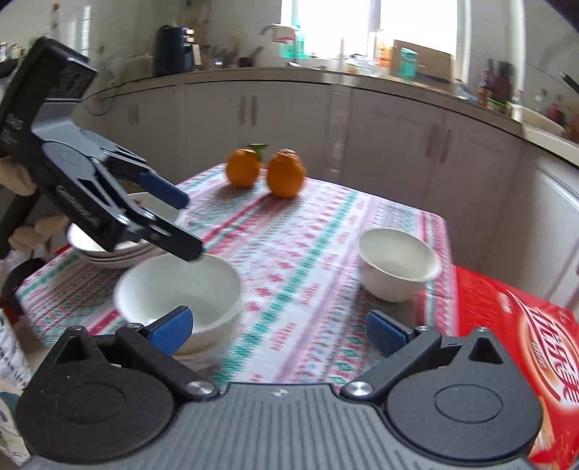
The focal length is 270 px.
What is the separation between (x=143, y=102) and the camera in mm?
1306

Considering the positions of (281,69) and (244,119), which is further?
(244,119)

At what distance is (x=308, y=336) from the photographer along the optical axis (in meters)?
0.27

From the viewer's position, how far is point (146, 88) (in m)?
1.23

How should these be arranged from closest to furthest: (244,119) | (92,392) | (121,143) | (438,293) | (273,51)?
(92,392) < (438,293) < (244,119) < (273,51) < (121,143)

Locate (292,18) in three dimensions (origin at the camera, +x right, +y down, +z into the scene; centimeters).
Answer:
(7.8, -144.1, 123.9)

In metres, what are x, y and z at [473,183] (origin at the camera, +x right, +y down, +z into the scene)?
(0.796, -0.267, 0.883)

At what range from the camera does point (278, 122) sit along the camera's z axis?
43.73 inches

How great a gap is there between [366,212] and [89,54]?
206.1 cm

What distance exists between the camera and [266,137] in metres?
1.17

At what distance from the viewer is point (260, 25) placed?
1.26m

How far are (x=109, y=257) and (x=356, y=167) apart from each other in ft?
3.36

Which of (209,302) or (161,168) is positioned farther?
(161,168)

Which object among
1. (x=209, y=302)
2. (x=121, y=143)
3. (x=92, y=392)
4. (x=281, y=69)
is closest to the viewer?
(x=92, y=392)

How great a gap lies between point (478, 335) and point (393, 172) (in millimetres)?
1088

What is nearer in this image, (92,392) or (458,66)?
(92,392)

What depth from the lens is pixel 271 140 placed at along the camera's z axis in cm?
116.8

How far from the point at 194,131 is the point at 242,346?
4.396 feet

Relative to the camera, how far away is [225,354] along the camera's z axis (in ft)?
0.79

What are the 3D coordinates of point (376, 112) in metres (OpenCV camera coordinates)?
(0.381, -0.536, 0.924)

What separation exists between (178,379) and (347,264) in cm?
33.2

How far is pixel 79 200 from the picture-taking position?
0.11 m

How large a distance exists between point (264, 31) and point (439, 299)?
1506 mm
